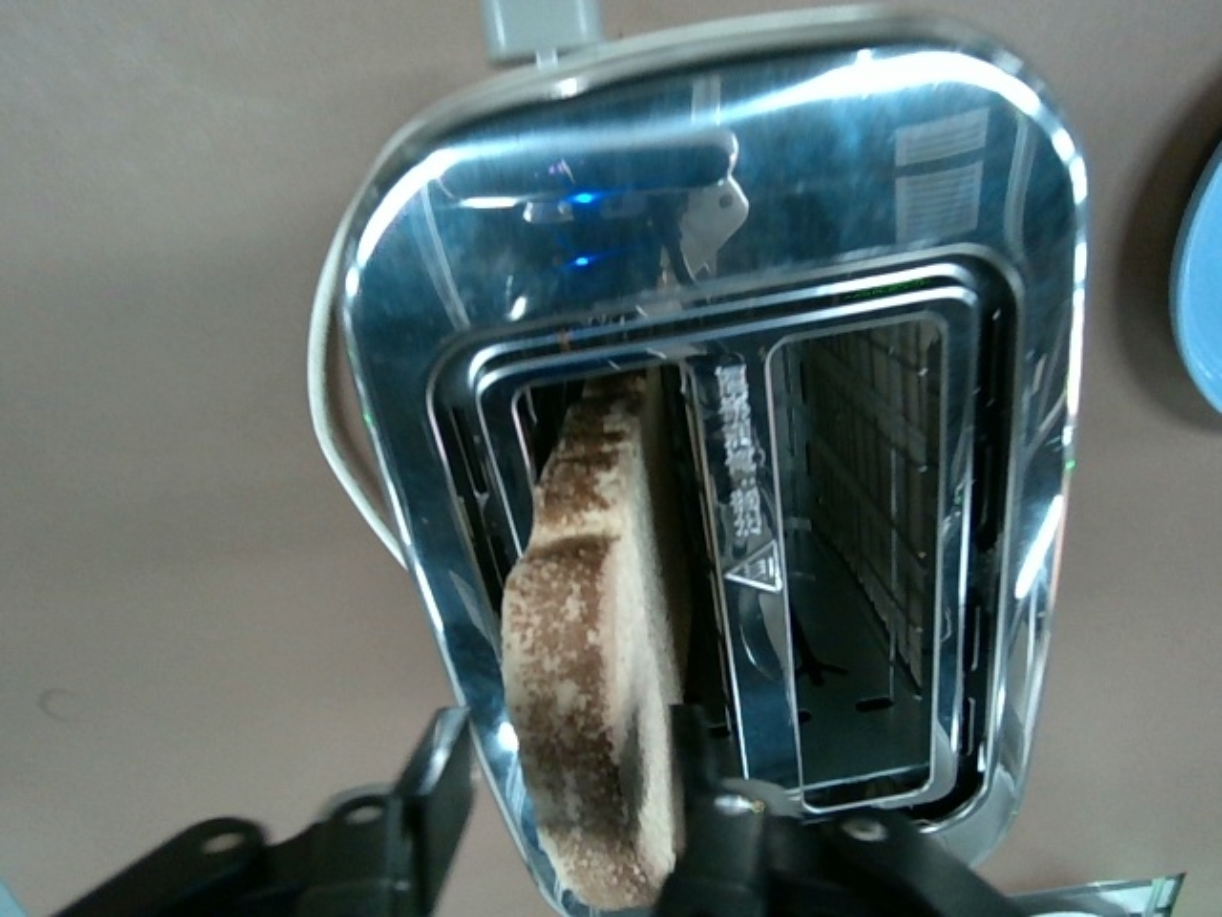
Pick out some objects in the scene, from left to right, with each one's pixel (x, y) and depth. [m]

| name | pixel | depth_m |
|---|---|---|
| bread slice | [590, 673] | 0.129 |
| silver metal toaster | [848, 251] | 0.138 |

